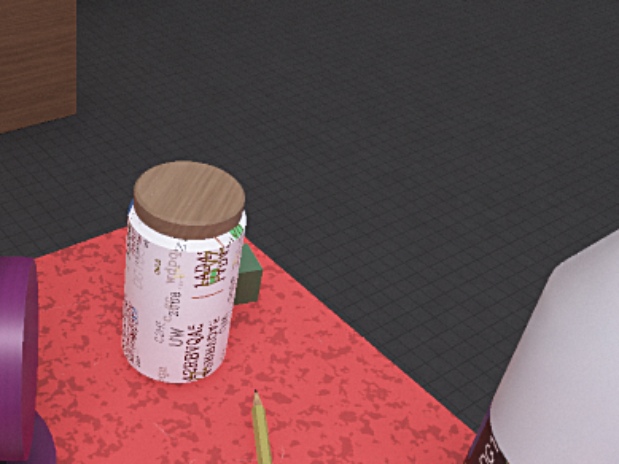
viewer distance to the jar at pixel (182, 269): 20 inches
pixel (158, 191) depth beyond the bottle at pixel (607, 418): 7 inches
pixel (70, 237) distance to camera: 70 inches
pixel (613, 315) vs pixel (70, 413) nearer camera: pixel (613, 315)
